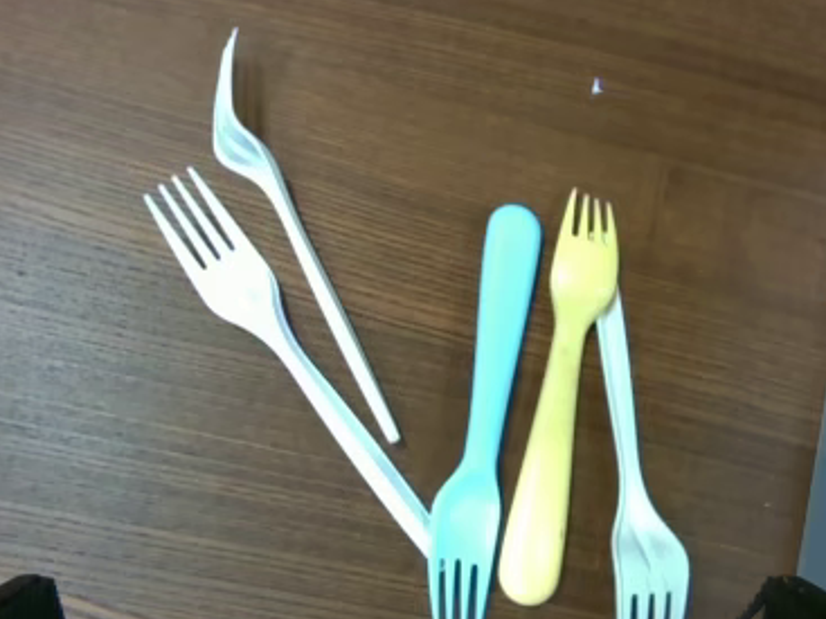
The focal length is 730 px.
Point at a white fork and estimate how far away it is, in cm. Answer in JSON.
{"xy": [651, 561], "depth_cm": 26.2}
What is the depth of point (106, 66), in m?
0.29
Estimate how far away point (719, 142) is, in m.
0.31
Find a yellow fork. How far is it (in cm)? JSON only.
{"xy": [586, 250], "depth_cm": 28.3}
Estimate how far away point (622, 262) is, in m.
0.29
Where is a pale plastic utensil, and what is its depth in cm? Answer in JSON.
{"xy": [467, 500], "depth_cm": 26.1}
